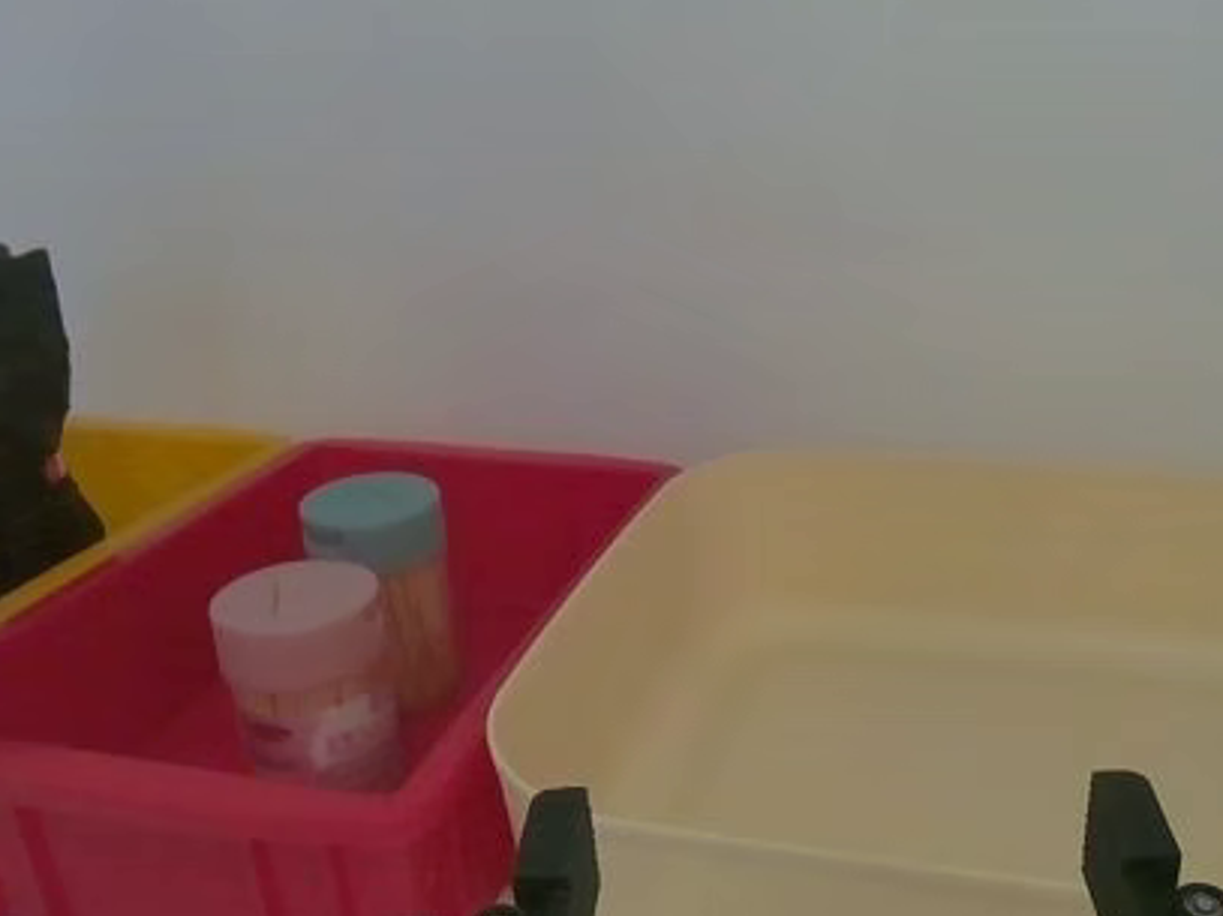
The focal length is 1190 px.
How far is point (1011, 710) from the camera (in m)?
0.458
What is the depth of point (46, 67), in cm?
54.8
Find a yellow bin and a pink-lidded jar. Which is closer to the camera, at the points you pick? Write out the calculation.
Yellow bin: at (139, 473), depth ~ 54.3 cm
Pink-lidded jar: at (298, 626), depth ~ 35.0 cm
Compare the depths: 35.0 < 54.3
Closer: pink-lidded jar
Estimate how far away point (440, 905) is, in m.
0.311
